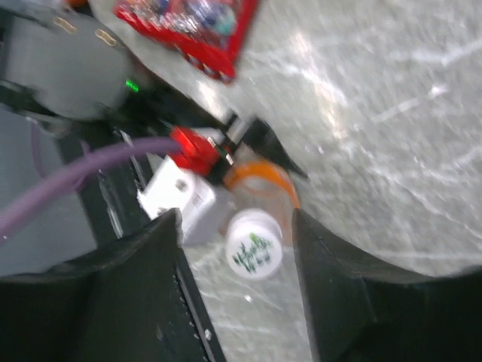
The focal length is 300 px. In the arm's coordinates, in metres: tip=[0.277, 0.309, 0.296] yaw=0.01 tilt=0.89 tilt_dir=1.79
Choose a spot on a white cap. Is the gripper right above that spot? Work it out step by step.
White cap: pixel (254, 234)
Spot straight below the gripper: (244, 212)
Error right in the image ≈ 0.011 m
Error up in the image ≈ -0.008 m
Image right, in the arm's axes = (cos(yaw), sin(yaw)) = (cos(0.01), sin(0.01)) = (1.000, 0.010)
Image up, in the arm's axes = (-sin(yaw), cos(yaw)) = (-0.010, 1.000)
Move = error right · image right + error up · image up = 0.011 · (1.000, 0.010) + (-0.008) · (-0.010, 1.000) = (0.011, -0.008) m
Goal = tip + move = (0.277, 0.309) + (0.011, -0.008) = (0.288, 0.301) m
Length of the move = √(0.011² + (-0.008)²) = 0.014 m
Lined up (within 0.02 m)? 0.014 < 0.02, so yes
